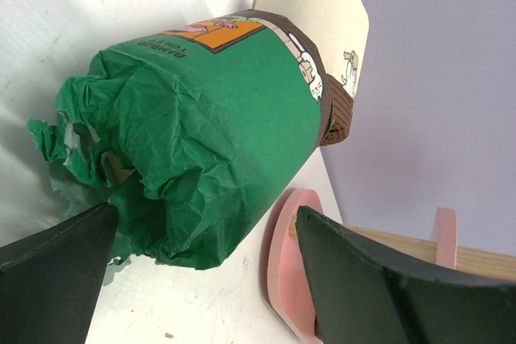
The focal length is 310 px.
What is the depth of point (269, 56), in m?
0.156
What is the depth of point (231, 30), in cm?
15.7
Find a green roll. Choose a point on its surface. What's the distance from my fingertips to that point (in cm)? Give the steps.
Where the fingertips would meet: pixel (204, 211), depth ≈ 14.9 cm
Green roll: pixel (197, 107), depth ≈ 12.2 cm
Ahead = object depth − fingertip depth = 12.2 − 14.9 = -2.7 cm
Right of the fingertips ≈ -0.2 cm
Down from the fingertips ≈ -4.4 cm
Straight-line distance = √(ahead² + right² + down²) = √((-2.7)² + (-0.2)² + (-4.4)²) = 5.2 cm
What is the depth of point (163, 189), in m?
0.134
